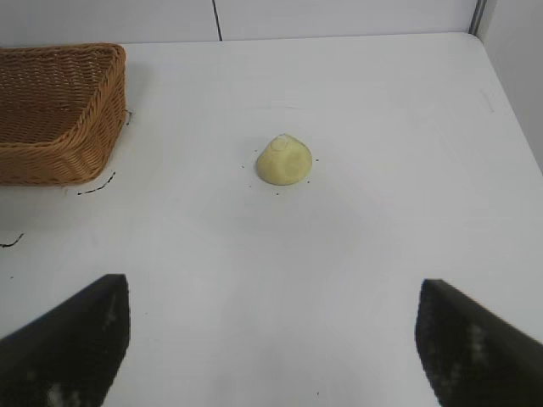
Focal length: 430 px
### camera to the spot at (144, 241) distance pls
about 446 mm

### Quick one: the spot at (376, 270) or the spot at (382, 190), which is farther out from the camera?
the spot at (382, 190)

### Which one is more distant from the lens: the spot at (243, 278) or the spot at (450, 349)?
the spot at (243, 278)

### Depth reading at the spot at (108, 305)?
about 105 mm

